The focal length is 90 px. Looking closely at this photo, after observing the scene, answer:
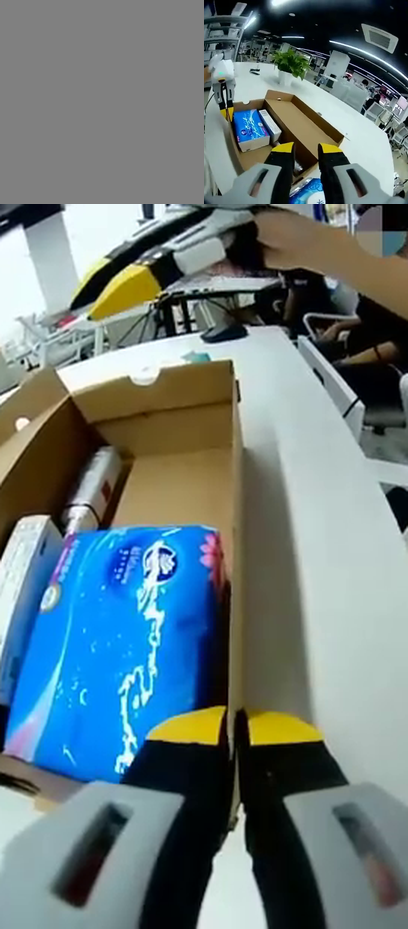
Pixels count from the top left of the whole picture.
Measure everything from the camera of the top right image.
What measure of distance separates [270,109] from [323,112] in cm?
39.1

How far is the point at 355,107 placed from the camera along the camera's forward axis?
3.180 ft

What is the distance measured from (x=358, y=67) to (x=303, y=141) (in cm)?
561.4

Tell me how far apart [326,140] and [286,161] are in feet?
0.790

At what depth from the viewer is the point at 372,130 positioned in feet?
2.016

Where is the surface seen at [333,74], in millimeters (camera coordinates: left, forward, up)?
(-1704, 5191, 1728)

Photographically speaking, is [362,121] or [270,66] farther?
[270,66]

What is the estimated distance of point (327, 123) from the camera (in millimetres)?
329

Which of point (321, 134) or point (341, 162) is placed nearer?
point (341, 162)

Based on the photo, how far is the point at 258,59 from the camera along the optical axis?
4455mm

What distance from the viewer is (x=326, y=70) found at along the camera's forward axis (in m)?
5.295

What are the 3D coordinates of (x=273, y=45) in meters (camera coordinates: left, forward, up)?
(2.049, 4.547, 3.604)

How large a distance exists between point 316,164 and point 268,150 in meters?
0.157

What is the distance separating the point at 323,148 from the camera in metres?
0.089

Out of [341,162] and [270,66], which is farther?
[270,66]

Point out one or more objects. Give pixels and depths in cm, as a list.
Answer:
- soft blue tissue pack [248,128]: 21.0 cm

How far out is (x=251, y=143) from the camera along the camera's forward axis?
7.65 inches

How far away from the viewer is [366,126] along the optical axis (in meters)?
0.648
